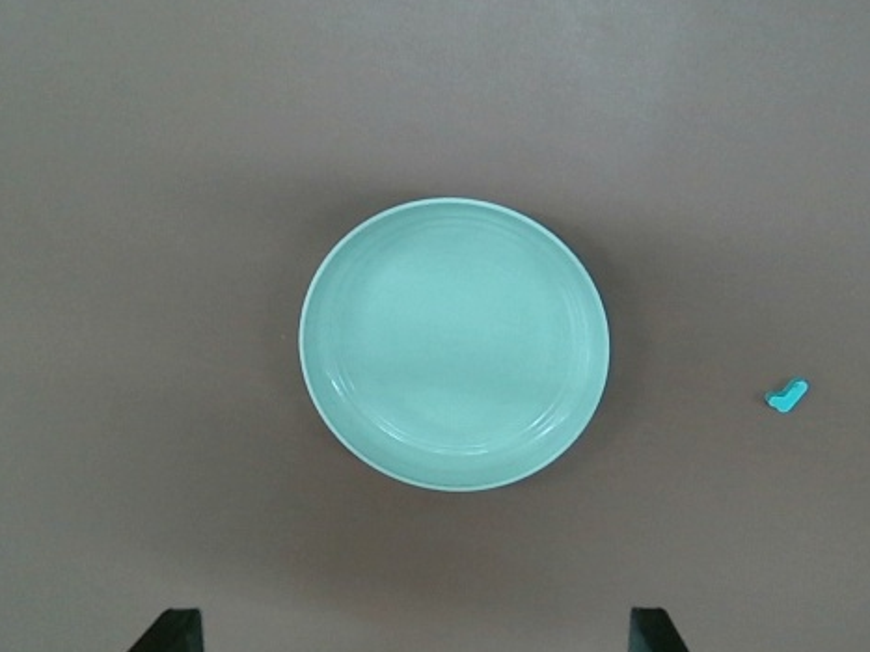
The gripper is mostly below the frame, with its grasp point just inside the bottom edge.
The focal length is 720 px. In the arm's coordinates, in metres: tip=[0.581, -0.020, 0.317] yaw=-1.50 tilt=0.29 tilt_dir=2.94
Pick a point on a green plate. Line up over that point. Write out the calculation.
Green plate: at (455, 347)
Where the gripper would land: (485, 270)
Error right in the picture ~ -0.020 m
Error up in the picture ~ -0.052 m
Picture right, in the arm's axes = (cos(yaw), sin(yaw)) = (cos(-1.50), sin(-1.50)) = (0.071, -0.997)
Picture up, in the arm's axes = (-sin(yaw), cos(yaw)) = (0.997, 0.071)
Move = error right * picture right + error up * picture up = -0.020 * (0.071, -0.997) + (-0.052) * (0.997, 0.071) = (-0.053, 0.016) m
Target = tip + move = (0.581, -0.020) + (-0.053, 0.016) = (0.528, -0.004) m
Distance to move = sqrt((-0.053)**2 + 0.016**2) = 0.055 m
Lined up to begin with (within 0.02 m)? 0.055 >= 0.02, so no
